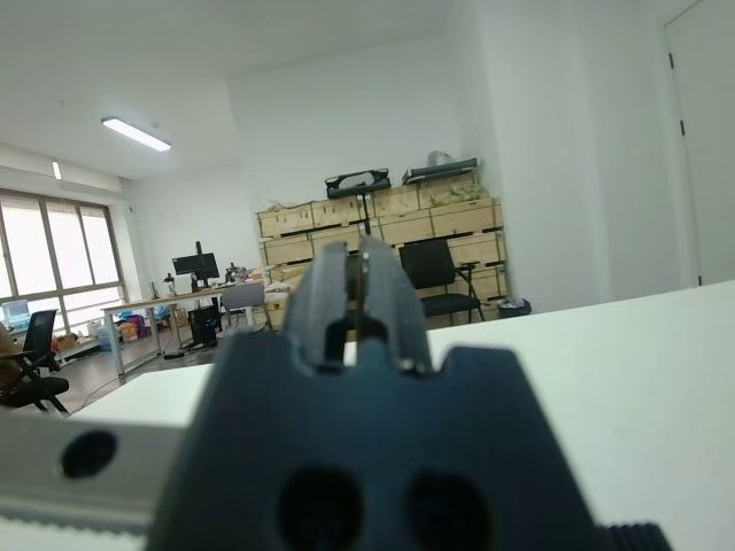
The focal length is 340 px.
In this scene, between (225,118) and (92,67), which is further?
(225,118)

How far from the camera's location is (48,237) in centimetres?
465.0

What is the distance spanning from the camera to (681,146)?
2.60 meters

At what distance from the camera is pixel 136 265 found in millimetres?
5110

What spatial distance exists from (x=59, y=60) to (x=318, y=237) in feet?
8.90

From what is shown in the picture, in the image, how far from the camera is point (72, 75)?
300.7 centimetres

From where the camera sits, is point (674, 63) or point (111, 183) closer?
point (674, 63)

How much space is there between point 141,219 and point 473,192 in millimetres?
4661

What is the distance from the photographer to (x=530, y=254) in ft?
9.66

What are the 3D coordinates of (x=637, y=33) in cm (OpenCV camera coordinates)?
(234.1, -198.7, 264.4)

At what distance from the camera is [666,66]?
8.520 ft

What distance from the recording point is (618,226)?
2.82 metres

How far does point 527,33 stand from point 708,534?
3.60 metres

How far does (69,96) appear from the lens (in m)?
3.27

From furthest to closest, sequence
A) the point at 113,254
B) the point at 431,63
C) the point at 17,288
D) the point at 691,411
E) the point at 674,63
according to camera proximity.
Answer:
the point at 113,254 → the point at 17,288 → the point at 431,63 → the point at 674,63 → the point at 691,411

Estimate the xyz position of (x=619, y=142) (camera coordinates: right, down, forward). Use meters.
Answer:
(2.213, -1.108, 2.750)

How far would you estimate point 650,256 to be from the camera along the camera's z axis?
2.80 m

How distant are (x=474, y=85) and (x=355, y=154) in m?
1.28

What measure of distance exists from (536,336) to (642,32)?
3598 mm

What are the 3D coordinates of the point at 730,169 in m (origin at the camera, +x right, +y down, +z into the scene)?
(2.656, -0.756, 2.240)

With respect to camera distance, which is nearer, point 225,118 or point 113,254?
point 225,118

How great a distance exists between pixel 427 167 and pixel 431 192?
294mm

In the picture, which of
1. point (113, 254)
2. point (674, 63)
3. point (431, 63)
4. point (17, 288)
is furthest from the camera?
point (113, 254)
